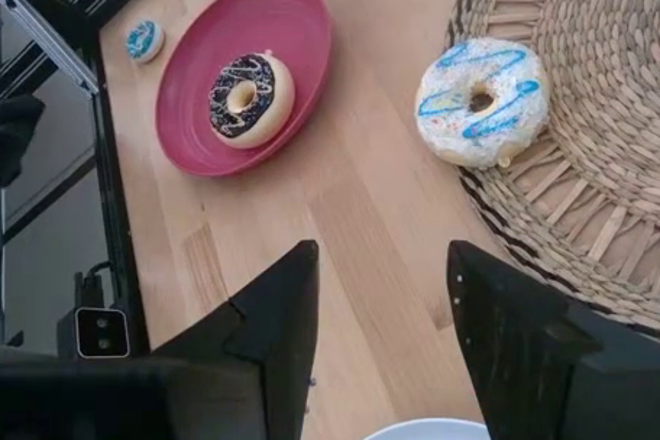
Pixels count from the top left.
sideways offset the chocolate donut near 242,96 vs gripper Approximately 4.0 inches to the left.
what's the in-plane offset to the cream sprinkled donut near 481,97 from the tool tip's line Translate 2.9 inches to the right and 0.1 inches up.
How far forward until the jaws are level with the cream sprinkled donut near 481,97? The cream sprinkled donut near 481,97: 7.9 inches.
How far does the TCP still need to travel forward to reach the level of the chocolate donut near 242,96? Approximately 12.0 inches.
